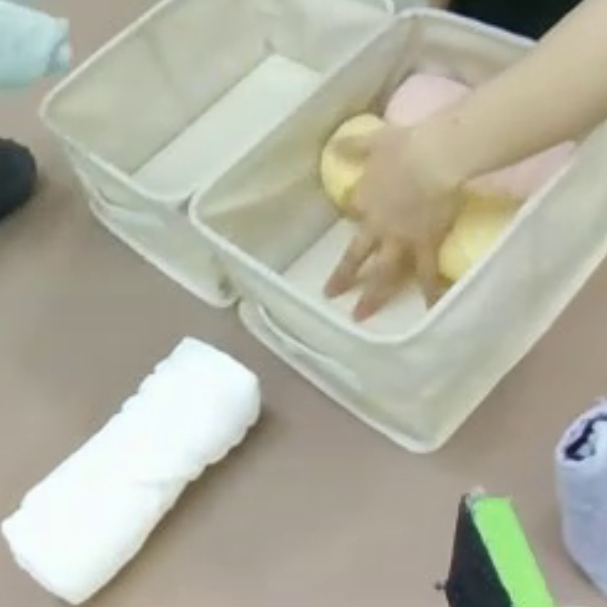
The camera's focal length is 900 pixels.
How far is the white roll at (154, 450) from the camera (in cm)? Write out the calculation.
Real span ~ 21.3 cm
Opposite edges: (32, 573), (240, 365)
Span in pixels = sqrt((240 - 32)**2 + (573 - 365)**2) = 294 px
Distance = focal length * real span / span in pixels = 900 * 21.3 / 294 = 65.2 cm
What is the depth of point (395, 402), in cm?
59.8
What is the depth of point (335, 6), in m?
0.809
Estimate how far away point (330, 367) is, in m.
0.633
